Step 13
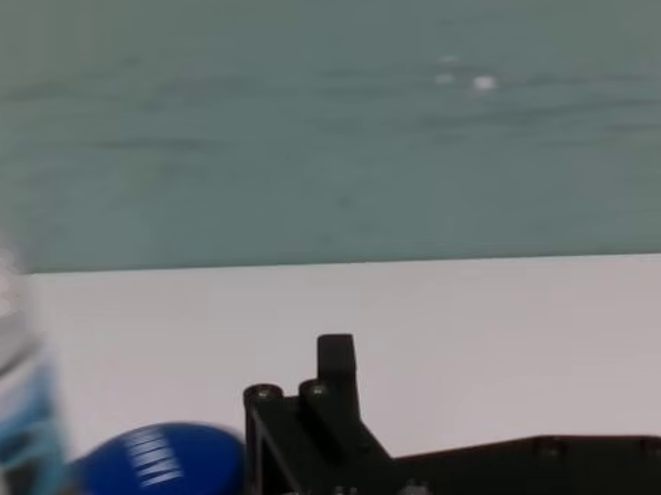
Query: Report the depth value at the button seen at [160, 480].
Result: 306 mm.
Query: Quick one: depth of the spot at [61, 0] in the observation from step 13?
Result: 618 mm.
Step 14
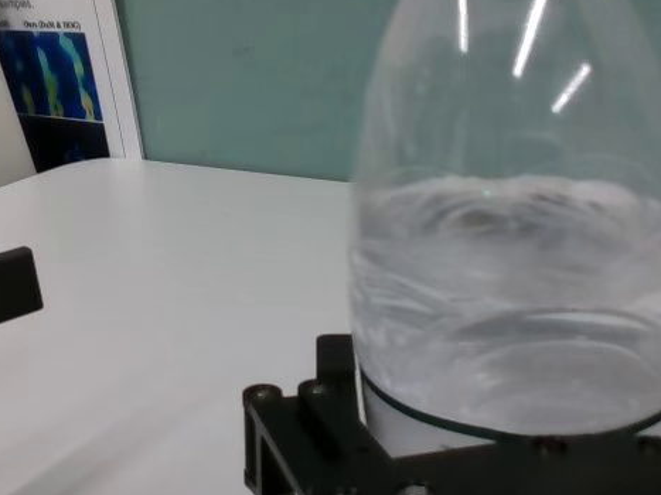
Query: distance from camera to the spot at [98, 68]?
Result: 800 mm.
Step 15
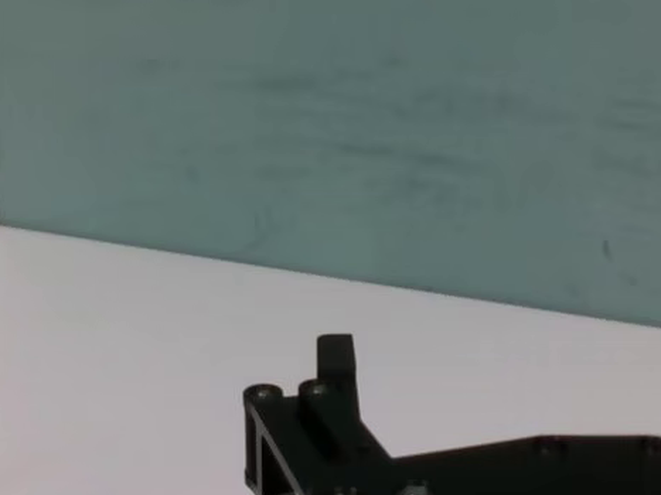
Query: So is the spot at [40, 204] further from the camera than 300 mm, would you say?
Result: Yes.
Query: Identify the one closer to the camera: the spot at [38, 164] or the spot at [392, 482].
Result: The spot at [392, 482].
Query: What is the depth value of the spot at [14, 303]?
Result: 625 mm.
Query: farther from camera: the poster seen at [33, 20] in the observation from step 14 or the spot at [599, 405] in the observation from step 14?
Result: The poster seen at [33, 20] in the observation from step 14.
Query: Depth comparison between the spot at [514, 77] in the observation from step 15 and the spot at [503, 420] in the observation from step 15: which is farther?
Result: The spot at [514, 77] in the observation from step 15.
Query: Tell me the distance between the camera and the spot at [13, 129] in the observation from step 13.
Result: 661 mm.
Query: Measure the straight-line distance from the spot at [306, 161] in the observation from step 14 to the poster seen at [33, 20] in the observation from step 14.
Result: 317 mm.
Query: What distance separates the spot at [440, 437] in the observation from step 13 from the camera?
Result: 398 mm.
